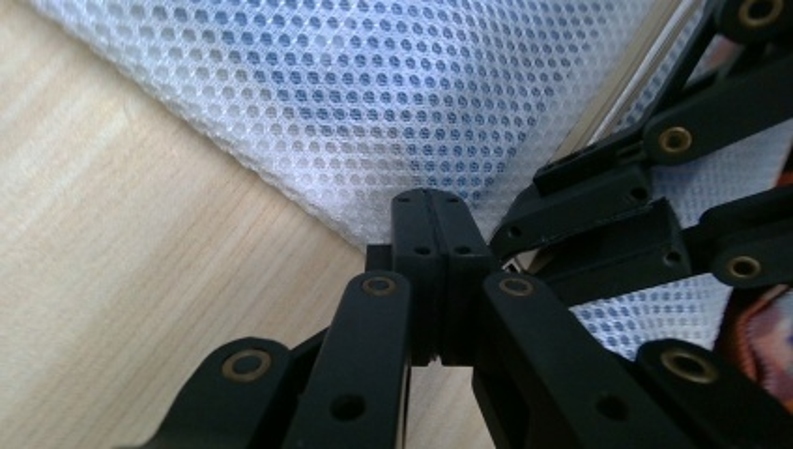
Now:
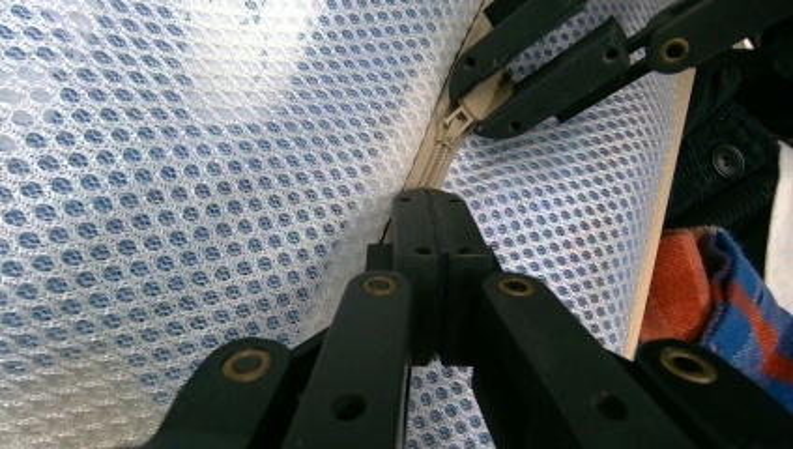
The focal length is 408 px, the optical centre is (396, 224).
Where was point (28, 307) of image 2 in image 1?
[345, 88]
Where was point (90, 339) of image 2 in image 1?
[374, 124]
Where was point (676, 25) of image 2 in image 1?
on the gripper
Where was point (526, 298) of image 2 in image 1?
on the gripper
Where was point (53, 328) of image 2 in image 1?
[355, 108]
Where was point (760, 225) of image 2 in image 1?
out of view
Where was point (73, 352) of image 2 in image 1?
[363, 130]
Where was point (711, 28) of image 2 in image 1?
on the gripper
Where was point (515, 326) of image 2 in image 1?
on the gripper
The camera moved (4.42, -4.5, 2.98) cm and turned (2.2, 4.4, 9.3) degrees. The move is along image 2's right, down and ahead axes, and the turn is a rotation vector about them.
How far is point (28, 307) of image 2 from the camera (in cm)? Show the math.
Same point in image 1: (345, 88)
Lens distortion: small
Without the rotation = (345, 88) rotated by (-2.2, -4.4, -9.3) degrees = (293, 116)
Shift in x = 293 - 28 = 265 px
Pixels from centre = 293 - 396 = -103 px
Depth = (focal length · move right - pixels from centre · move ahead) / shift = (408 · 4.42 - (-103) · 2.98) / 265 = (1803.36 - (-306.94)) / 265 = 2110.3 / 265 = 8.0 cm
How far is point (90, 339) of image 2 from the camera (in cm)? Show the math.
Same point in image 1: (374, 124)
Lens distortion: small
Without the rotation = (374, 124) rotated by (-2.2, -4.4, -9.3) degrees = (328, 147)
Shift in x = 328 - 90 = 238 px
Pixels from centre = 328 - 396 = -68 px
Depth = (focal length · move right - pixels from centre · move ahead) / shift = (408 · 4.42 - (-68) · 2.98) / 238 = (1803.36 - (-202.64)) / 238 = 2006 / 238 = 8.4 cm
